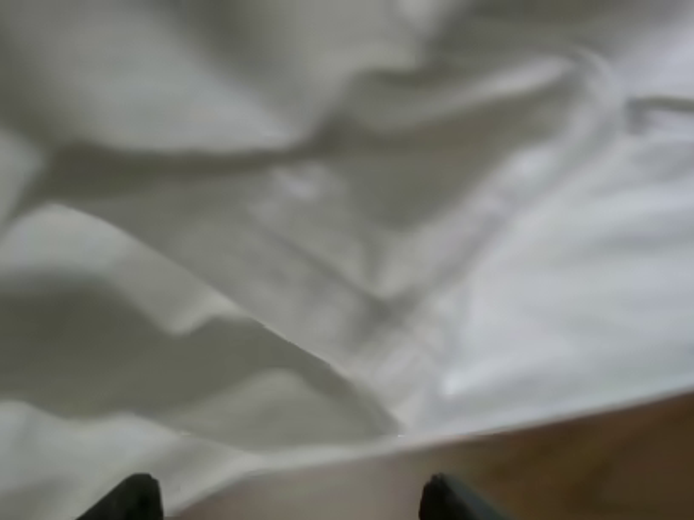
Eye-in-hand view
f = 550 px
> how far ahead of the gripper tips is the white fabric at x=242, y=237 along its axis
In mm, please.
approximately 74 millimeters
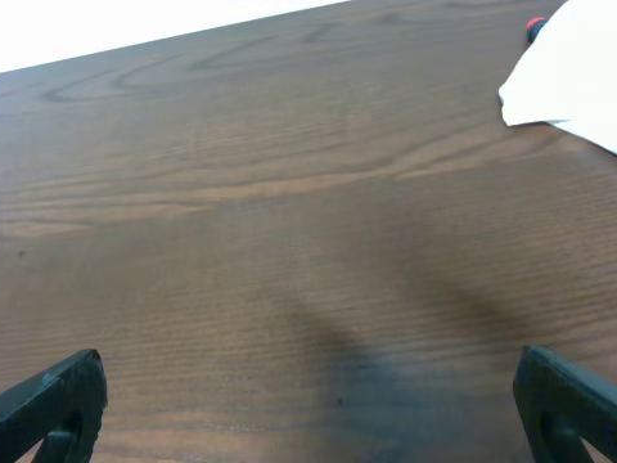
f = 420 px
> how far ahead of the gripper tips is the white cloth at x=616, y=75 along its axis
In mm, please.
approximately 276 millimeters
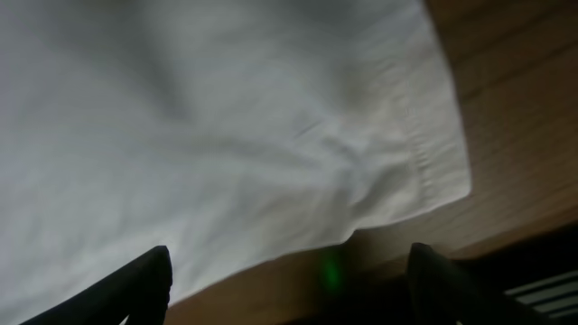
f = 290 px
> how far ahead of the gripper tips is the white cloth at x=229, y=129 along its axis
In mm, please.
approximately 45 millimeters
